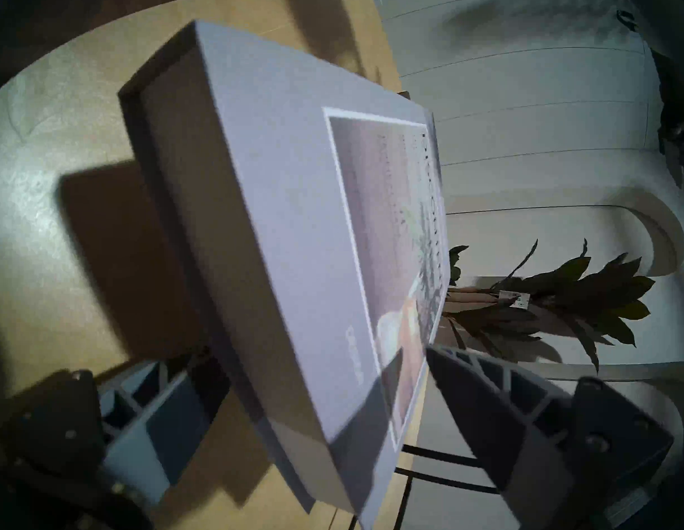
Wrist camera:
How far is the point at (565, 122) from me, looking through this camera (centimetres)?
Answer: 167.4 cm
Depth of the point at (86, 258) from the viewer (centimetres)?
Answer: 7.4 cm
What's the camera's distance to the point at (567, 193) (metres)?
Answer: 1.723 m
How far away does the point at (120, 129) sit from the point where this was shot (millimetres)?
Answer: 82 mm
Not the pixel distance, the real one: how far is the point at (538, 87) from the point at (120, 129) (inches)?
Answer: 93.3 in
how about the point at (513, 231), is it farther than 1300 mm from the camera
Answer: yes
